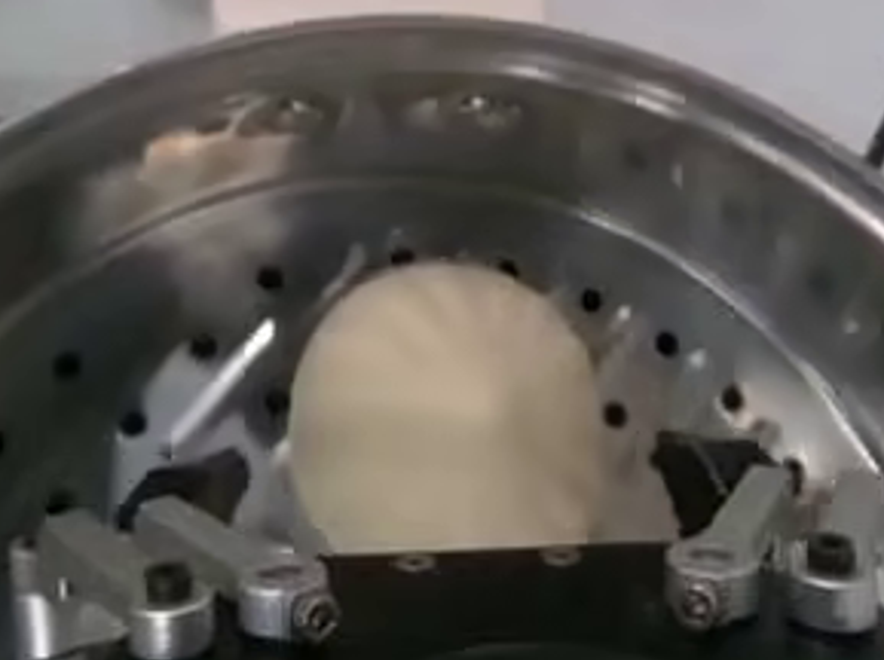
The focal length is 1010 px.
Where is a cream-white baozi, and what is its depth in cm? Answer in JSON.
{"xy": [445, 407], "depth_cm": 20.6}
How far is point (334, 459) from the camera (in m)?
0.21
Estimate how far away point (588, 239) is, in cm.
27.2
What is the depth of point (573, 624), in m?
0.12
